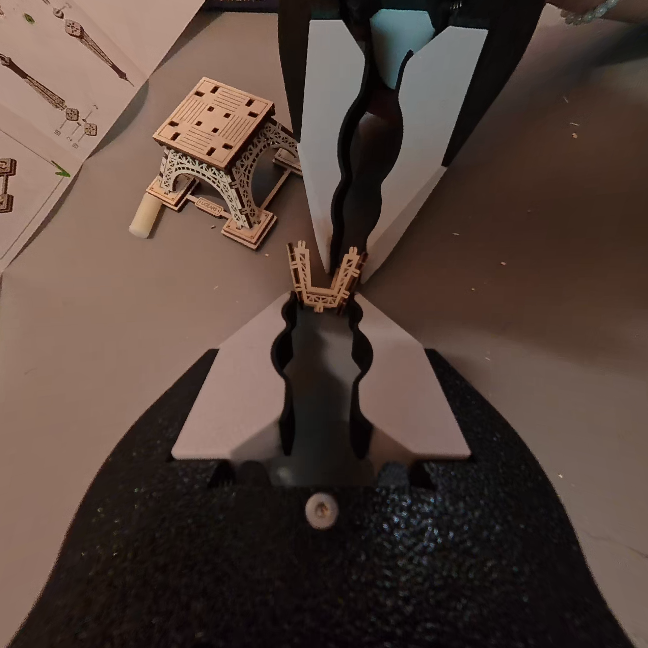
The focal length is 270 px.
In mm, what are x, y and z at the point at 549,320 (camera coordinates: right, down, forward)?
(122, -2, 147)

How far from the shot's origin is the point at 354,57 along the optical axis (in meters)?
0.107

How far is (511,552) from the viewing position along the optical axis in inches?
1.78

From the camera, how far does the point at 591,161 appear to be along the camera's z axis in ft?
0.560

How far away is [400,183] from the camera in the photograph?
11.8 centimetres

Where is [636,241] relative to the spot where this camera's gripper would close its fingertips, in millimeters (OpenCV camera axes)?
(179, -33, 3)

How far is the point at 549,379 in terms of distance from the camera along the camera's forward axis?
139 mm

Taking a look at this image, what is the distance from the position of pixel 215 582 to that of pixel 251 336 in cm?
7.0

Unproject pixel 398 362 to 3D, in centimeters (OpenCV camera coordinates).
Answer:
(2.5, 1.3, 9.0)

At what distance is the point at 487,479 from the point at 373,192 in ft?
0.530

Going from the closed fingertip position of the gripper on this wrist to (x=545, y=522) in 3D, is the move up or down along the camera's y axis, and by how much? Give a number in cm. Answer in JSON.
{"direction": "down", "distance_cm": 5.2}

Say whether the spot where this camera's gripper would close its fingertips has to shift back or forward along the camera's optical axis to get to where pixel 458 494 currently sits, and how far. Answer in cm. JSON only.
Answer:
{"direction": "back", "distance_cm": 9.7}

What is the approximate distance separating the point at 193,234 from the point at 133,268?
0.040 meters

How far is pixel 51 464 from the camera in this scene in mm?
136

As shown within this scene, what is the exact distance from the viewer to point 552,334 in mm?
144

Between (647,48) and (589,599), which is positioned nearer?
(589,599)

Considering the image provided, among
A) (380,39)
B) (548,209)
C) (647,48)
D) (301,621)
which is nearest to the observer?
(301,621)

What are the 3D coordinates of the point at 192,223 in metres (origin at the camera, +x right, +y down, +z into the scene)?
(-0.082, -0.062, 0.169)

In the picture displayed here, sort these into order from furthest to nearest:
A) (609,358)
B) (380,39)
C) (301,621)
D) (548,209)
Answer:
(548,209) → (609,358) → (380,39) → (301,621)

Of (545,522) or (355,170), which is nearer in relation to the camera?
(545,522)

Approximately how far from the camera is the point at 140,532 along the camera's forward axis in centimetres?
5.0

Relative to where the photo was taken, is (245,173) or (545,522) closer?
(545,522)

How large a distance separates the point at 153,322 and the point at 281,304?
0.085 metres

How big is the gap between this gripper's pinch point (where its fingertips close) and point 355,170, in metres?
0.090

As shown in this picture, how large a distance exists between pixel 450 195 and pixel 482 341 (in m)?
0.092

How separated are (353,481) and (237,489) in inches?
3.69

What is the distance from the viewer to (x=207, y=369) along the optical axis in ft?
0.285
